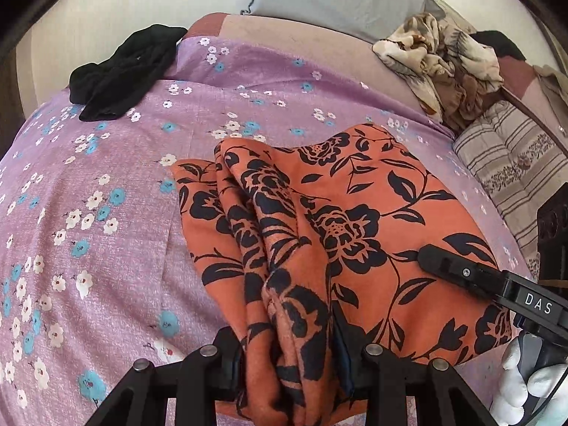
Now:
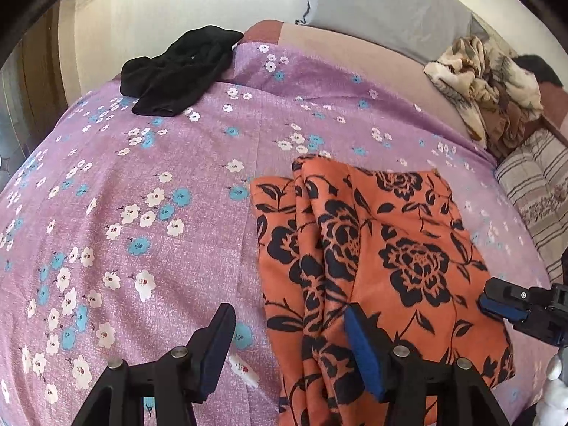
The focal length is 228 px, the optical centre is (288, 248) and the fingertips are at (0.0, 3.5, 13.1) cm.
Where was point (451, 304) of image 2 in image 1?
[388, 266]
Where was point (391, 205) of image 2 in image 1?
[317, 175]
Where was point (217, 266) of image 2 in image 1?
[145, 258]
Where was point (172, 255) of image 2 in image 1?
[107, 252]
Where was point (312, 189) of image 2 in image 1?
[231, 157]
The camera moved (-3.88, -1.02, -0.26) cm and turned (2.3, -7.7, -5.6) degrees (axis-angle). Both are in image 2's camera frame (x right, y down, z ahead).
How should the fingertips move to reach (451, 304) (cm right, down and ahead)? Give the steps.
In image 1: (388, 266)
Lens distortion: too large to triangulate
Estimated depth ≈ 14.2 cm
Right of the camera ≈ 12.8 cm
Down from the camera ≈ 4.4 cm
Offset = (right, down, depth) - fingertips = (12.8, 4.4, 14.2) - (0.0, 3.5, 13.1) = (12.8, 0.9, 1.1) cm
If I closed now, would that point be between the fingertips? no
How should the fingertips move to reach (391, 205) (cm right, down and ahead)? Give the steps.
In image 1: (317, 175)
Lens distortion: too large to triangulate
Estimated depth ≈ 20.7 cm
Right of the camera ≈ 10.3 cm
Down from the camera ≈ -4.3 cm
Offset = (right, down, depth) - fingertips = (10.3, -4.3, 20.7) - (0.0, 3.5, 13.1) = (10.3, -7.8, 7.6) cm
If I closed now, would that point be between the fingertips? no
